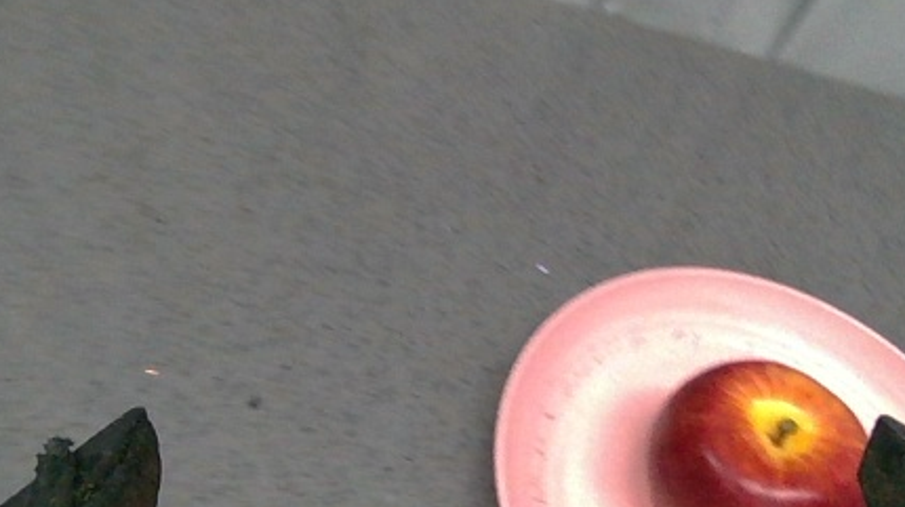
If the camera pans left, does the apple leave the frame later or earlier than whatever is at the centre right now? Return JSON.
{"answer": "earlier"}

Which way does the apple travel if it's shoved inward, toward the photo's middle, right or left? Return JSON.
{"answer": "left"}

